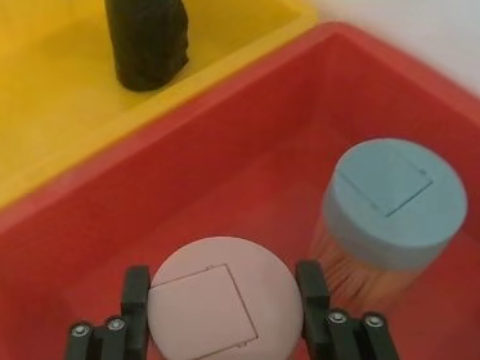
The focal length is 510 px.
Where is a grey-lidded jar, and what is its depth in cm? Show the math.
Position in the image: (393, 198)
Edges: (332, 177), (424, 269)
Size in pixels = sqrt((424 - 332)**2 + (269 - 177)**2) = 130 px
True size ~ 4.4 cm
Distance = focal length * true size / size in pixels = 510 * 4.4 / 130 = 17.3 cm
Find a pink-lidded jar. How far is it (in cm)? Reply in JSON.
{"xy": [219, 314], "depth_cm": 15.3}
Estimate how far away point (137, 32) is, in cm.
27.4
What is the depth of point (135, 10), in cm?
26.1
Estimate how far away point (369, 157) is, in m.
0.180
